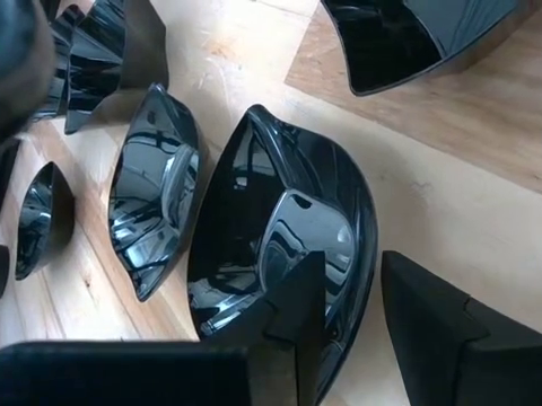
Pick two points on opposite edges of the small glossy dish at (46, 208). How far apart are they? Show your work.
Real span ≈ 8.6 cm
Opposite edges: (43, 265), (50, 162)
Apparent span = √((50 − 43)² + (265 − 162)²) = 103 px
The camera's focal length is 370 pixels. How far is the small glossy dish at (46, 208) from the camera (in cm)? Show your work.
Distance from the camera = focal length × real span ÷ apparent span = 370 × 8.6 ÷ 103 = 30.9 cm
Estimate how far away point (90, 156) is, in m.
0.32
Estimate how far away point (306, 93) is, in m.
0.16
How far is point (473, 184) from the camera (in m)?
0.11
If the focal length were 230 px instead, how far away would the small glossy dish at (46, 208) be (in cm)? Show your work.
Distance from the camera = focal length × real span ÷ apparent span = 230 × 8.6 ÷ 103 = 19.2 cm
